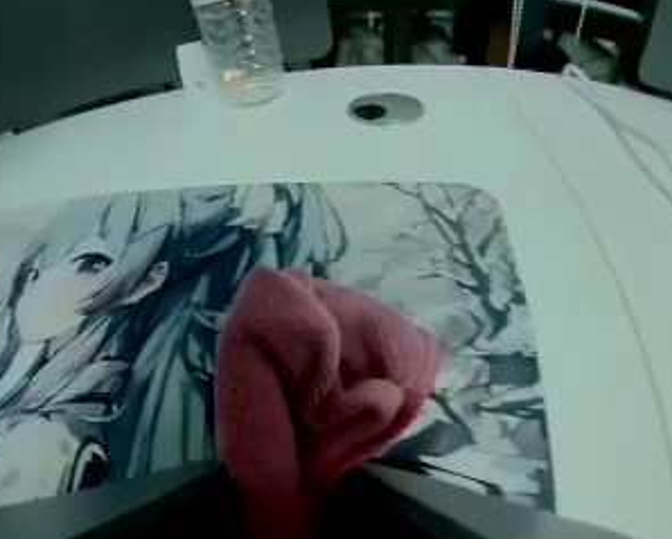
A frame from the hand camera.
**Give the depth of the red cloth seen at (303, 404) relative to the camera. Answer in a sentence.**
The distance between the lens and the red cloth seen at (303, 404) is 3.6 inches.

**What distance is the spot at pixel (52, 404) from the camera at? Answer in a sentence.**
From the viewpoint of this photo, the spot at pixel (52, 404) is 5.2 inches away.

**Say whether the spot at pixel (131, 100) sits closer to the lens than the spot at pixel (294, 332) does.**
no

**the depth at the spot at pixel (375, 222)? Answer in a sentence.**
The range from the camera to the spot at pixel (375, 222) is 7.7 inches.

